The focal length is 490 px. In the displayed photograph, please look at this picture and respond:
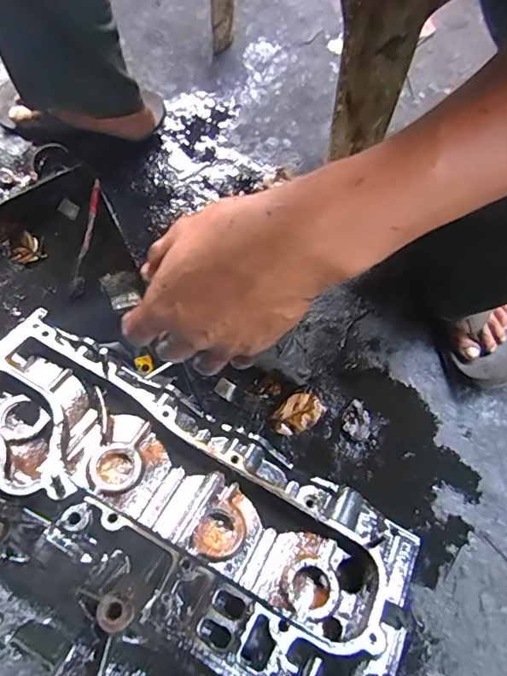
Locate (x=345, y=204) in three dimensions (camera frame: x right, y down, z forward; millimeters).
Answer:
(40, -59, 217)

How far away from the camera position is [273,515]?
18.86 inches

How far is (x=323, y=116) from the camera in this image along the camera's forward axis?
81.4cm

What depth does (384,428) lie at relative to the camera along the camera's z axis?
698 millimetres

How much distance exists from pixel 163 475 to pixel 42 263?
1.496 feet

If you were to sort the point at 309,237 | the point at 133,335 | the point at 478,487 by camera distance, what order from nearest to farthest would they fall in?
the point at 309,237
the point at 133,335
the point at 478,487

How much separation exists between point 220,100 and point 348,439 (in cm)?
59.6

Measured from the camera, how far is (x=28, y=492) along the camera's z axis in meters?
0.427

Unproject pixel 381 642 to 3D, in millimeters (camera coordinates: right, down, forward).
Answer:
(106, 250, 406)

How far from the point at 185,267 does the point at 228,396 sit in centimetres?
47.8

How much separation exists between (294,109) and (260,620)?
2.441 feet

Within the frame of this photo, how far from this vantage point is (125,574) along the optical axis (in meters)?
0.408

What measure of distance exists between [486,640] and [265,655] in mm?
406

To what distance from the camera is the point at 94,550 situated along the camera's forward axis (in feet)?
1.363

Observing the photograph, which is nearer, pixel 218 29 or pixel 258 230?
pixel 258 230

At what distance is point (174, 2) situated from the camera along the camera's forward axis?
0.890 m

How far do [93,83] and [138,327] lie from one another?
565 mm

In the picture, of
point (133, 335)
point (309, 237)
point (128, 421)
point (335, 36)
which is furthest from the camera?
point (335, 36)

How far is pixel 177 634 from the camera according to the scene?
1.257 ft

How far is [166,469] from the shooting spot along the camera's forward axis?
0.483 metres

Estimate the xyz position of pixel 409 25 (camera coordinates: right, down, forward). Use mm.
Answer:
(148, -298, 470)

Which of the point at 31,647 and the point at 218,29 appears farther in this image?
the point at 218,29

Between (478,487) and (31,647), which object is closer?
(31,647)
